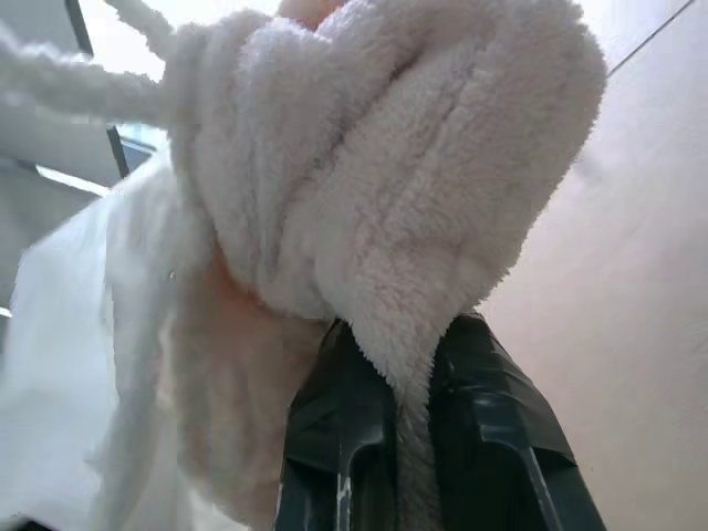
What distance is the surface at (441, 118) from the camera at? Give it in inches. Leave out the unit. 2.5
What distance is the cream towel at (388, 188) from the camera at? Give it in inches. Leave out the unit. 2.6
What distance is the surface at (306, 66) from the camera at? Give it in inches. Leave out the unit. 2.6
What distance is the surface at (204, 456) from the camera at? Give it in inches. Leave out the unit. 3.4
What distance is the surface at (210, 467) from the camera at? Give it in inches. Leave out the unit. 3.4
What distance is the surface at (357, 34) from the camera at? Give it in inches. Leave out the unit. 2.6
